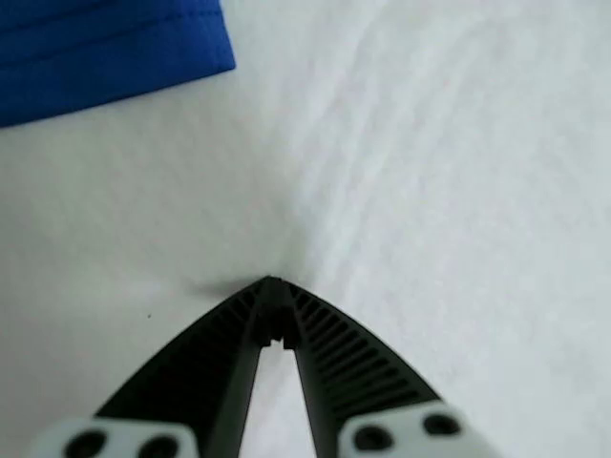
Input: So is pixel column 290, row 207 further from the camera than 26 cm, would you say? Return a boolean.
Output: false
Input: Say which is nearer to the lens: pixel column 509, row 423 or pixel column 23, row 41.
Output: It looks like pixel column 23, row 41 is nearer.
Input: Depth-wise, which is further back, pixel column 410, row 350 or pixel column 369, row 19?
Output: pixel column 410, row 350
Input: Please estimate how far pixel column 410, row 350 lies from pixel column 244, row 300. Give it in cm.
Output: Roughly 5.2 cm in a straight line.
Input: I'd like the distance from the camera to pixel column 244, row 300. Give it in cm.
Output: About 11.5 cm from the camera.
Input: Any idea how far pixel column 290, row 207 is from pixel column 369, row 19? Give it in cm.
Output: Roughly 5.0 cm in a straight line.
